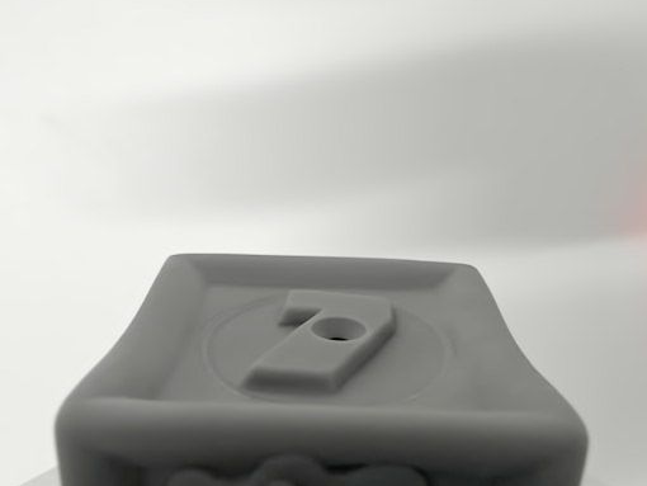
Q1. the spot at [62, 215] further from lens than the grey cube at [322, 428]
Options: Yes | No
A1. Yes

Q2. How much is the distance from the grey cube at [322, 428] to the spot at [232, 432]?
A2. 0.010 m

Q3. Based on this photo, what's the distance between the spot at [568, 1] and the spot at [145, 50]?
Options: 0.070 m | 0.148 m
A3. 0.148 m

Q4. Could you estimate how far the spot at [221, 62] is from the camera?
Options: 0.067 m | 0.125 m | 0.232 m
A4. 0.232 m

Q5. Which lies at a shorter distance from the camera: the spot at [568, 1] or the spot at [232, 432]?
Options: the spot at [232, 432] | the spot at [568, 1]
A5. the spot at [232, 432]

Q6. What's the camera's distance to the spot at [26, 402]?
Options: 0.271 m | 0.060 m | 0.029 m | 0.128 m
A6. 0.271 m

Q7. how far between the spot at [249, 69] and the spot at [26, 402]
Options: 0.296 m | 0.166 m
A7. 0.166 m

